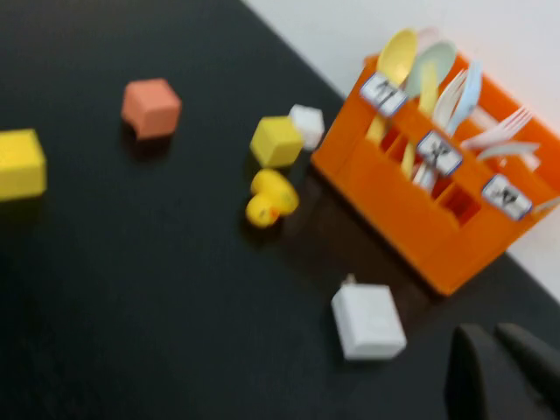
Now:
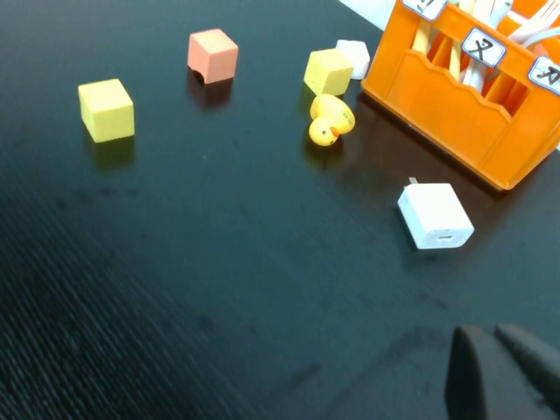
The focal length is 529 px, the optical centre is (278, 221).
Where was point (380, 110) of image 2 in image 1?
[327, 188]
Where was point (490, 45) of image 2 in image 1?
[446, 150]
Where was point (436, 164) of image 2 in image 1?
[377, 253]
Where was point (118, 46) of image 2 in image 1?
[47, 81]
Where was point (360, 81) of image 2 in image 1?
[311, 154]
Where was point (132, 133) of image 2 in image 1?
[41, 193]
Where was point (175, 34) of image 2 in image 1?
[116, 74]
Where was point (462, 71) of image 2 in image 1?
[415, 166]
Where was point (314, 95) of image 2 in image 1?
[258, 167]
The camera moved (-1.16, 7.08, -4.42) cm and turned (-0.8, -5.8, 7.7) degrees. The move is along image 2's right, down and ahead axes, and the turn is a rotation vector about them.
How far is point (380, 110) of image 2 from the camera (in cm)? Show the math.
Same point in image 1: (327, 188)
Lens distortion: small
With the camera's turn undone = (327, 188) rotated by (0.8, 5.8, -7.7) degrees = (376, 170)
Shift in y = 170 - 110 = 60 px
Pixels from centre = 170 - 221 = -51 px
Depth = (focal length * move down - pixels from centre * move ahead) / shift = (529 * 7.08 - (-51) * (-4.42)) / 60 = (3745.32 - 225.42) / 60 = 3519.9 / 60 = 58.7 cm
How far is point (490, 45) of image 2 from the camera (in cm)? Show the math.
Same point in image 1: (446, 150)
Lens distortion: small
With the camera's turn undone = (446, 150) rotated by (0.8, 5.8, -7.7) degrees = (495, 113)
Shift in y = 113 - 45 = 68 px
Pixels from centre = 113 - 221 = -108 px
Depth = (focal length * move down - pixels from centre * move ahead) / shift = (529 * 7.08 - (-108) * (-4.42)) / 68 = (3745.32 - 477.36) / 68 = 3267.96 / 68 = 48.1 cm
